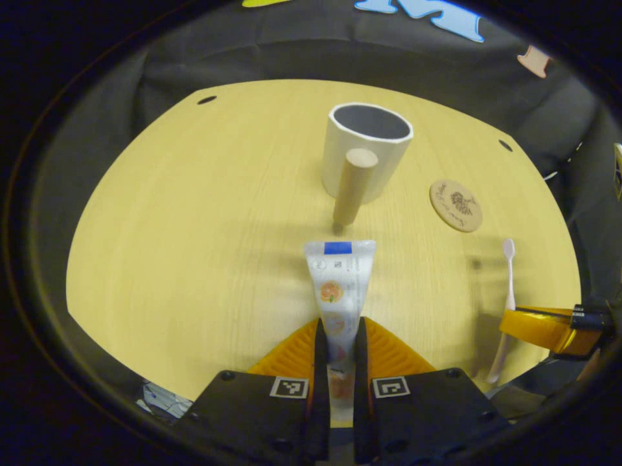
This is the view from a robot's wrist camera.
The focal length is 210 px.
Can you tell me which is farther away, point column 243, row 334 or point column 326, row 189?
Point column 326, row 189 is further.

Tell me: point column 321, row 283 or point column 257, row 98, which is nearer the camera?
The nearer one is point column 321, row 283.

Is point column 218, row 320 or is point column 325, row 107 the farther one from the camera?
The farther one is point column 325, row 107.

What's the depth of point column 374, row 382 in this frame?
Point column 374, row 382 sits about 6.2 centimetres away.

